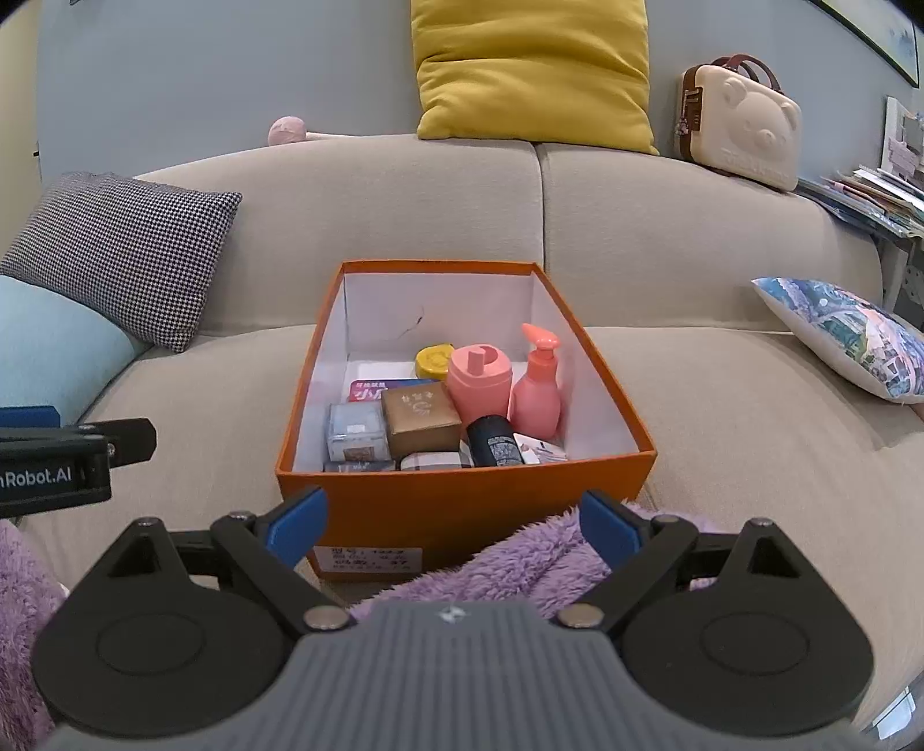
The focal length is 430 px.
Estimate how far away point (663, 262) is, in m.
0.57
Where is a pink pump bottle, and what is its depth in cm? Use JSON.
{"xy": [536, 386], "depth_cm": 31.7}
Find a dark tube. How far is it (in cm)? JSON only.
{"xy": [494, 442], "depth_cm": 29.8}
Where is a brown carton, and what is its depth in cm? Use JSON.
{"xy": [420, 419], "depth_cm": 30.9}
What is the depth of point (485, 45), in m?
0.49
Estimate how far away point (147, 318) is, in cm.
44.4
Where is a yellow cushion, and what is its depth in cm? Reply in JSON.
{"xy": [530, 68], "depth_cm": 50.7}
